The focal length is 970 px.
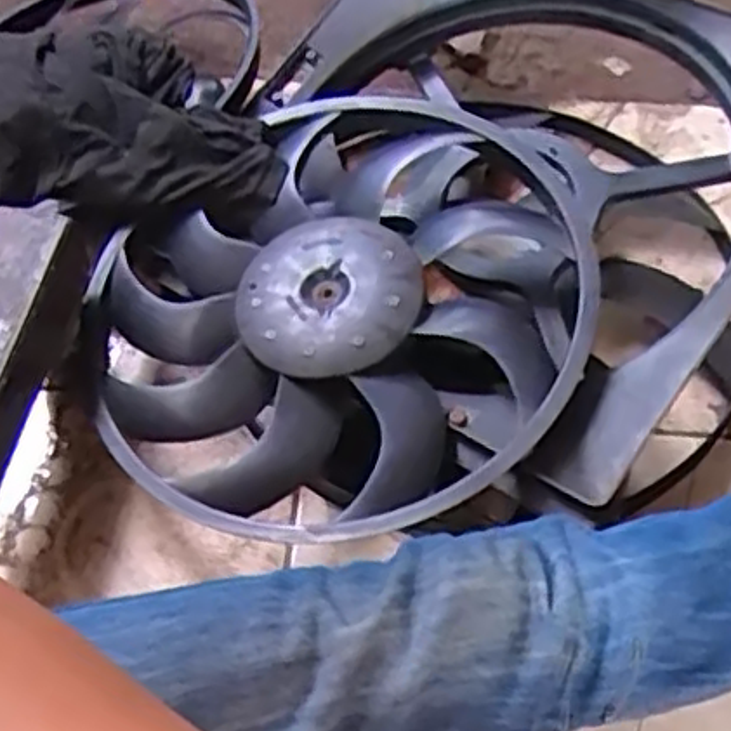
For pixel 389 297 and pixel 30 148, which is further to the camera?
pixel 30 148

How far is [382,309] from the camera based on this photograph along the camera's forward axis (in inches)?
28.89

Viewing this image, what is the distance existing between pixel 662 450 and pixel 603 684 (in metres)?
0.308

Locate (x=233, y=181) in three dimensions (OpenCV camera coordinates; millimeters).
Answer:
(-110, -153, 817)

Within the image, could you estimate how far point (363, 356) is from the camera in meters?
0.713

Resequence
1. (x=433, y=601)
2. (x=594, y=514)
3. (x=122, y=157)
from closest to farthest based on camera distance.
(x=433, y=601), (x=594, y=514), (x=122, y=157)

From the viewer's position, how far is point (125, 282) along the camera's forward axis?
30.90 inches

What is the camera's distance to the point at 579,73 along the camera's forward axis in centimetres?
103.8

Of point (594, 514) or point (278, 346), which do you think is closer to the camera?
point (594, 514)

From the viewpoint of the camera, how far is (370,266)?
747 mm

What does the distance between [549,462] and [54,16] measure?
73.0 centimetres

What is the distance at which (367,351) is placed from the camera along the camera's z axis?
713 millimetres

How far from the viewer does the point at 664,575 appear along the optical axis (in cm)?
57.2

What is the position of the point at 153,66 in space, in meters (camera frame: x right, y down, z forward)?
(-0.186, -0.261, 0.863)

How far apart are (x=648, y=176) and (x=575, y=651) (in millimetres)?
458

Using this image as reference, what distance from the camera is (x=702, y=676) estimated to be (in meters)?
0.586

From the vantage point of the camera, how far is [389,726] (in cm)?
47.5

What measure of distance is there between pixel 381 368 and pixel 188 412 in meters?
0.157

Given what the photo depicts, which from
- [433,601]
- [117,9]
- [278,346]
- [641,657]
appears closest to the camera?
[433,601]

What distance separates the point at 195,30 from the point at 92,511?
0.544 metres

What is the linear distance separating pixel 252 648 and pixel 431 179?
506 millimetres

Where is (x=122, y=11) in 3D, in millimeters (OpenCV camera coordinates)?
(-259, -377, 1053)
